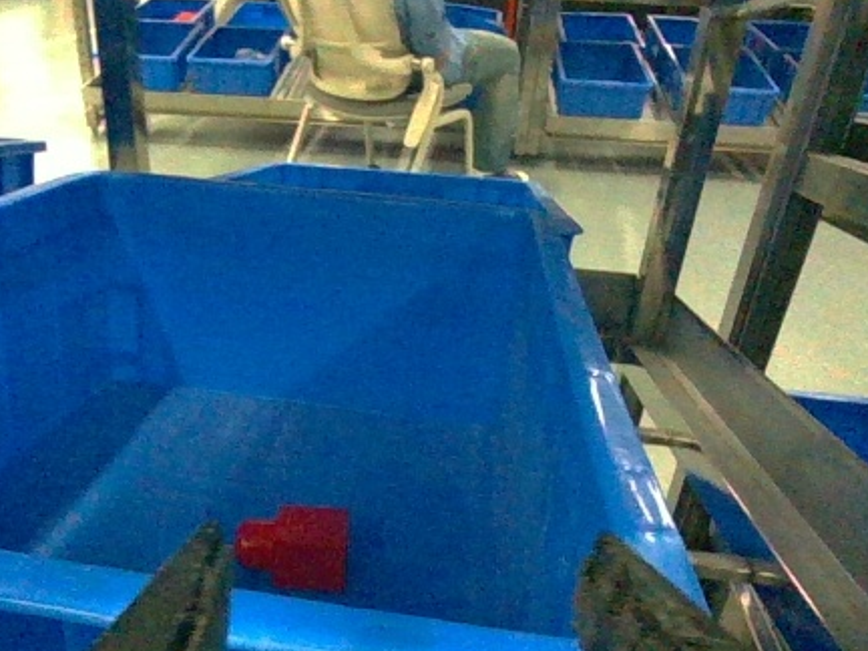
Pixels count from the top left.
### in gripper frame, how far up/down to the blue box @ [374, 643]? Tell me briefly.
It's 1.8 inches down in the gripper's frame.

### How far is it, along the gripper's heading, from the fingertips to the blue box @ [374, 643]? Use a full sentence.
In the pointing direction, the distance still to close between the jaws and the blue box @ [374, 643] is 1.0 inches.

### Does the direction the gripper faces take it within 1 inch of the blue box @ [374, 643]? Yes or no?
No

